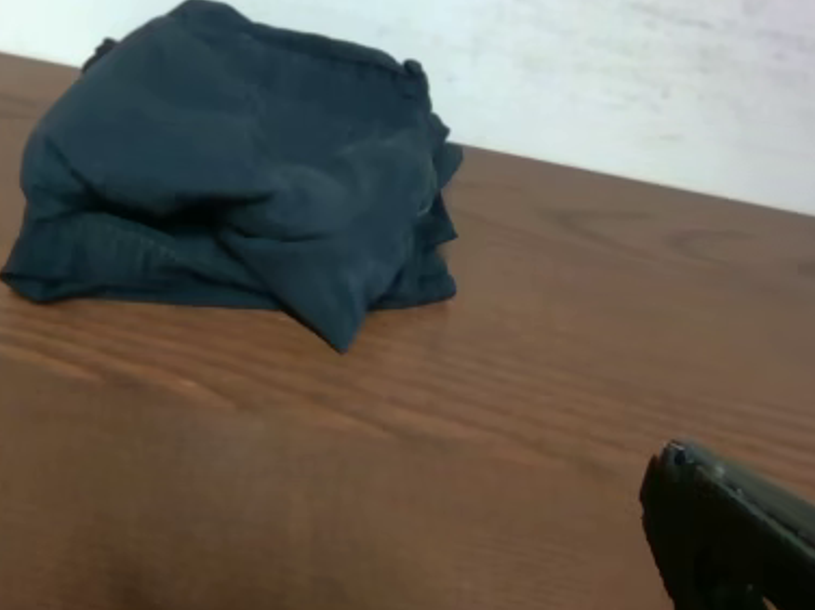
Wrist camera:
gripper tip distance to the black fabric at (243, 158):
26.3 cm
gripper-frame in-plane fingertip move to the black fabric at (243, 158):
left by 3.7 cm / down by 4.8 cm
